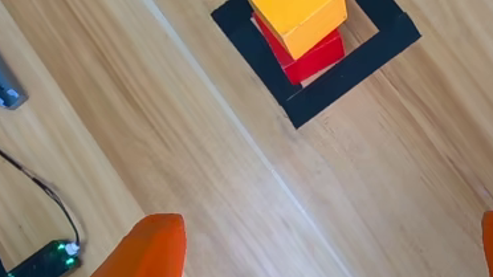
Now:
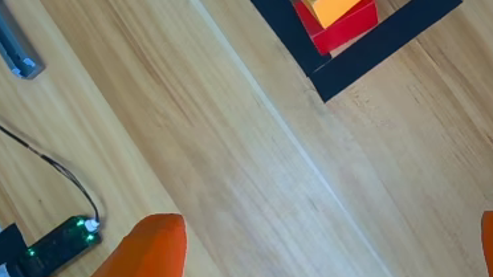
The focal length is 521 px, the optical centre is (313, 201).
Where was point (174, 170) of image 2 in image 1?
[153, 194]
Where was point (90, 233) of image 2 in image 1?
[70, 257]
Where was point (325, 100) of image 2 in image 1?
[297, 126]
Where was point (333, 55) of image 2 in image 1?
[303, 84]
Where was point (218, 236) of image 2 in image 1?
[195, 257]
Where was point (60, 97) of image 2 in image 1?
[42, 126]
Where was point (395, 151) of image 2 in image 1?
[363, 173]
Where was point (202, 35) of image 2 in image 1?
[180, 67]
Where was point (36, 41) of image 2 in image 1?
[19, 73]
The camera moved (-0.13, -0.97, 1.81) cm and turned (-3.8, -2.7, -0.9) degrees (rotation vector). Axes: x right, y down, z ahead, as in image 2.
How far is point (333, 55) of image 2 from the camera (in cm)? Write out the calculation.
In image 1: (303, 84)
Lens distortion: small
With the camera's turn undone = (303, 84) rotated by (3.8, 2.7, 0.9) degrees = (330, 47)
Shift in y = 47 − 55 = -8 px, too small to triangulate
Depth by eye ≈ 32.3 cm
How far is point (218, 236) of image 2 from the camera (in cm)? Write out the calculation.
In image 1: (195, 257)
Lens distortion: small
With the camera's turn undone = (195, 257) rotated by (3.8, 2.7, 0.9) degrees = (220, 220)
Shift in y = 220 − 236 = -16 px
Pixels from centre = 220 − 201 = 19 px
Depth = (focal length × move down − pixels from centre × move ahead) ÷ shift = (521 × (-0.97) − 19 × 1.81) ÷ (-16) = (-505.37 − 34.39) ÷ (-16) = -539.76 ÷ (-16) = 33.7 cm
